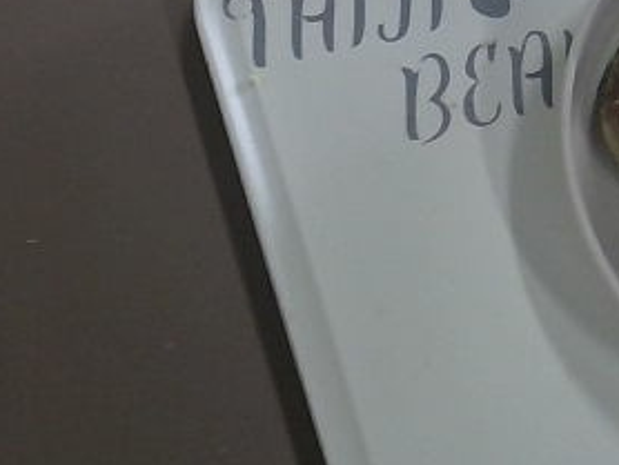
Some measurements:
How far away from the viewer does the spot at (375, 276) sit in meters?
=> 0.34 meters
how far apart the spot at (281, 343) and the spot at (368, 67)
Give it in meters.
=> 0.10 meters
Looking at this photo, what's the depth of the spot at (551, 292) in meters?
=> 0.35 meters
What is the depth value of the spot at (281, 343) in meters?
=> 0.34 meters
i need the depth for the spot at (368, 67)
Give it in meters.
=> 0.36 meters
How far is the spot at (551, 292) away from the spot at (350, 205) in meters?
=> 0.07 meters
camera to the spot at (350, 205) distance pls
Give it in meters.
=> 0.35 meters
